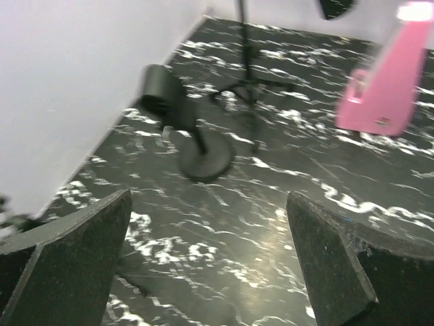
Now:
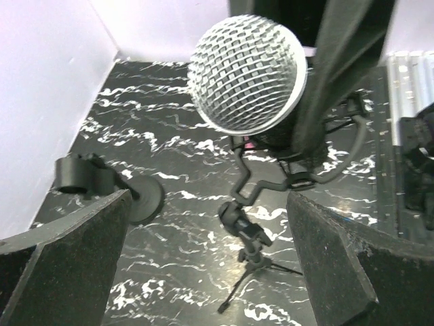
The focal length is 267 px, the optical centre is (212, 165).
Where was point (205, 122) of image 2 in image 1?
[294, 91]
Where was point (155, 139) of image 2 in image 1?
[234, 99]
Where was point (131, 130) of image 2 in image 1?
[209, 85]
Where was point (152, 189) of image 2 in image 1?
[221, 148]
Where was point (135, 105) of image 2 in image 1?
[217, 61]
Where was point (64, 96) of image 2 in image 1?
[149, 34]
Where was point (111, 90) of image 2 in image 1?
[194, 43]
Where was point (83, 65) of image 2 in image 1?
[174, 9]
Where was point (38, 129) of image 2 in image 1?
[118, 61]
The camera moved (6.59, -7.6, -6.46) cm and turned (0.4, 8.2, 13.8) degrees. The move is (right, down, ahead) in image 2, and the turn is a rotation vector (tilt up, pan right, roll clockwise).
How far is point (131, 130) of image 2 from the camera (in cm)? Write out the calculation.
In image 1: (209, 85)
Lens distortion: small
With the camera's turn undone = (209, 85) rotated by (-0.4, -8.2, -13.8) degrees = (152, 93)
Shift in y = 93 - 130 = -37 px
Pixels from centre = 93 - 165 = -72 px
Depth = (focal length * move down - pixels from centre * move ahead) / shift = (267 * (-7.6) - (-72) * (-6.46)) / (-37) = (-2029.2 - 465.12) / (-37) = -2494.32 / (-37) = 67.4 cm
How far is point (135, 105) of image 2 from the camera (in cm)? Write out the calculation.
In image 1: (217, 61)
Lens distortion: small
With the camera's turn undone = (217, 61) rotated by (-0.4, -8.2, -13.8) degrees = (154, 68)
Shift in y = 68 - 105 = -37 px
Pixels from centre = 68 - 165 = -97 px
Depth = (focal length * move down - pixels from centre * move ahead) / shift = (267 * (-7.6) - (-97) * (-6.46)) / (-37) = (-2029.2 - 626.62) / (-37) = -2655.82 / (-37) = 71.8 cm
